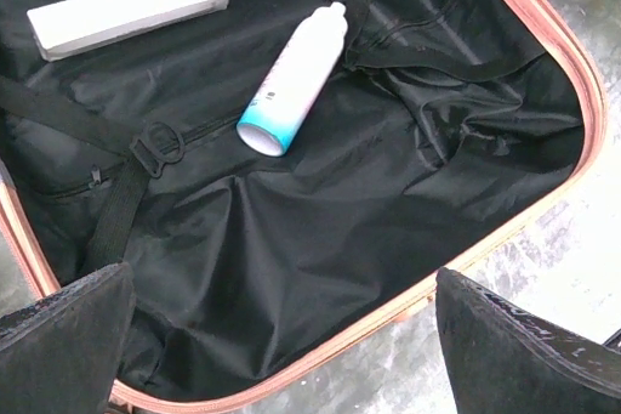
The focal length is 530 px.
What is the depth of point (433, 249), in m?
0.360
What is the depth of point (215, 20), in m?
0.468
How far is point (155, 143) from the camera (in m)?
0.422
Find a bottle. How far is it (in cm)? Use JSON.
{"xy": [298, 74], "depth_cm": 43.1}
